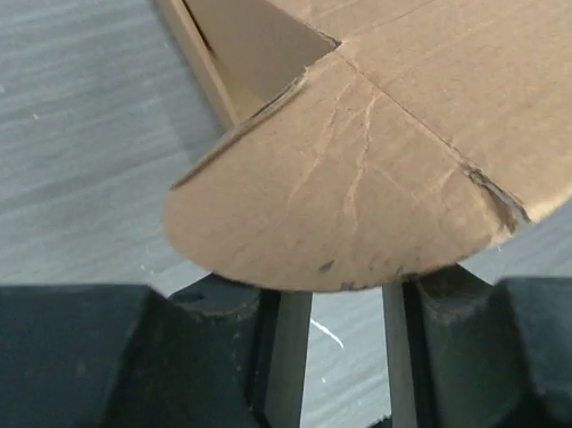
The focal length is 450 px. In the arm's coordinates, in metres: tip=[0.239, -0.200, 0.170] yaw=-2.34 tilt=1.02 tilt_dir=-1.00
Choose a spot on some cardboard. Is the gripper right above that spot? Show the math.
Cardboard: at (431, 58)
Where the gripper would land: (343, 208)
Offset right in the picture ≈ 0.008 m
Offset up in the picture ≈ 0.039 m
Picture right, in the arm's axes = (cos(yaw), sin(yaw)) = (cos(-2.34), sin(-2.34)) = (-0.696, -0.718)
Picture up, in the arm's axes = (-sin(yaw), cos(yaw)) = (0.718, -0.696)
Move = offset right × picture right + offset up × picture up = 0.008 × (-0.696, -0.718) + 0.039 × (0.718, -0.696) = (0.022, -0.033) m
Target = tip + move = (0.239, -0.200) + (0.022, -0.033) = (0.261, -0.233) m
Distance to move = √(0.022² + (-0.033)²) = 0.040 m
Lined up (within 0.02 m)? 0.040 ≥ 0.02, so no
